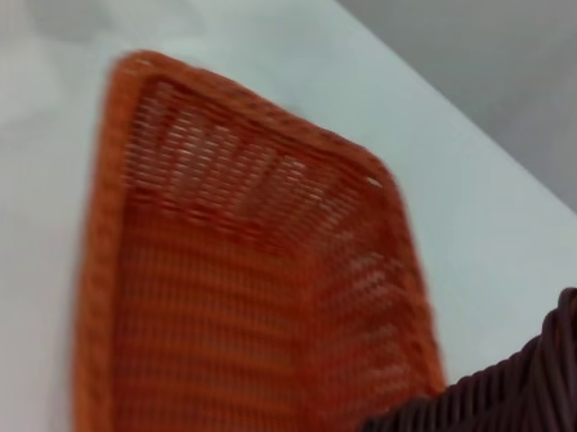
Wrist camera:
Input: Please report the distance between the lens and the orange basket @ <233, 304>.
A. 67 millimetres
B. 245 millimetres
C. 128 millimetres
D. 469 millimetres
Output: D
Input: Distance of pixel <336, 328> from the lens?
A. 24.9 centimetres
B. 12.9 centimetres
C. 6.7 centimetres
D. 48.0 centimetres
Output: D
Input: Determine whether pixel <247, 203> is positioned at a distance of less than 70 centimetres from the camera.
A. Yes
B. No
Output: A
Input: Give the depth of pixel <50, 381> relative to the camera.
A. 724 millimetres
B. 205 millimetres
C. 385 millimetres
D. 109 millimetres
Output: C
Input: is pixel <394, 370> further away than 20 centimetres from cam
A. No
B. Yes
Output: B
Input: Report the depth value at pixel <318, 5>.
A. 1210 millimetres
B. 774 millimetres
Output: B
